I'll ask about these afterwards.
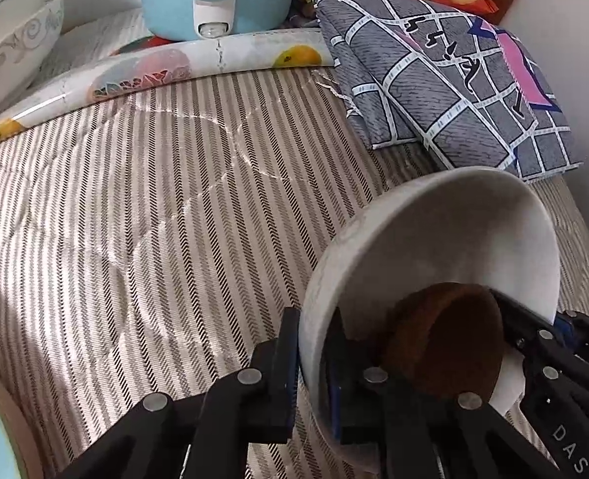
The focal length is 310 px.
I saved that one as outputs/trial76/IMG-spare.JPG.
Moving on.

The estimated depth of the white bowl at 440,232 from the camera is 12.6 cm.
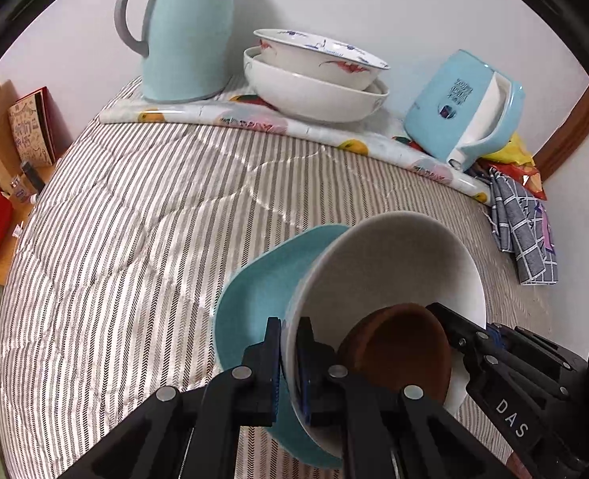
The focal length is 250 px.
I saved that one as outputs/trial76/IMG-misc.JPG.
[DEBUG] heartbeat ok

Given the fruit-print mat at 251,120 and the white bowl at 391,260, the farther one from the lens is the fruit-print mat.
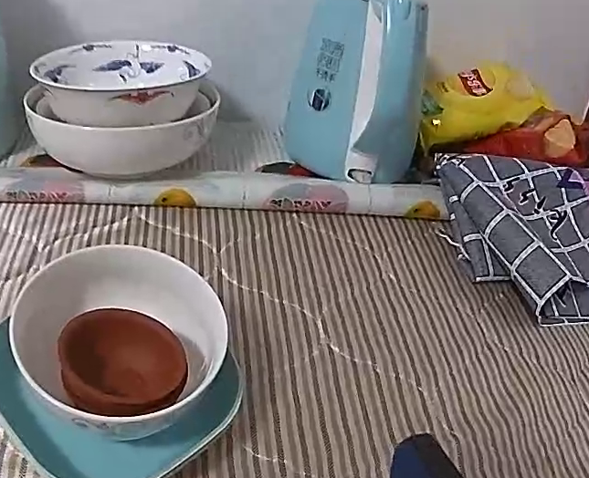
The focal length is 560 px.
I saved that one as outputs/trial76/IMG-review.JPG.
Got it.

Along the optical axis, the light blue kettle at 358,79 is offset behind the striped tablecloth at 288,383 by 14.6 cm.
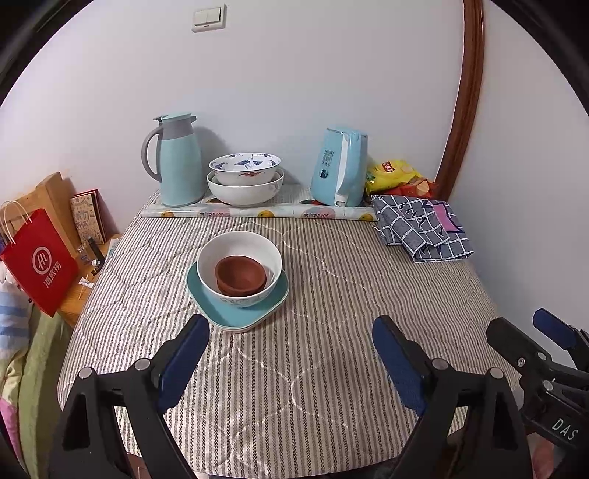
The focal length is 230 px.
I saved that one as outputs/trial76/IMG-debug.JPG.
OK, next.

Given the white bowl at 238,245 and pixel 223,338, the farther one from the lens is the white bowl at 238,245.
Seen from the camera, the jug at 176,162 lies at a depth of 46.7 cm.
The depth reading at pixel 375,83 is 47.8 cm.
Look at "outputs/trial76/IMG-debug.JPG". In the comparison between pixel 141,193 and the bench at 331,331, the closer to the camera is the bench at 331,331.
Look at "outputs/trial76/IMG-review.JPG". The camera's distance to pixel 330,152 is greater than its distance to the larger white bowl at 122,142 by 10.6 cm.
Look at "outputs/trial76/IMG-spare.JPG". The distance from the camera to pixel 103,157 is 16.8 cm.
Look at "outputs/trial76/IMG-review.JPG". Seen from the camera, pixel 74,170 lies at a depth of 51.4 cm.
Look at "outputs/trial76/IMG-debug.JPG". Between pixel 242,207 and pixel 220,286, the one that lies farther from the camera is pixel 242,207.
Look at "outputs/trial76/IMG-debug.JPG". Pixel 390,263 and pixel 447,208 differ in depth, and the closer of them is pixel 390,263.
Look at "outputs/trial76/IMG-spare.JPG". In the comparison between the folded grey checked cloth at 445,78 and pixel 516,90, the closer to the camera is the folded grey checked cloth at 445,78.
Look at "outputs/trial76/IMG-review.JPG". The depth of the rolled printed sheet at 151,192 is 50.1 cm.
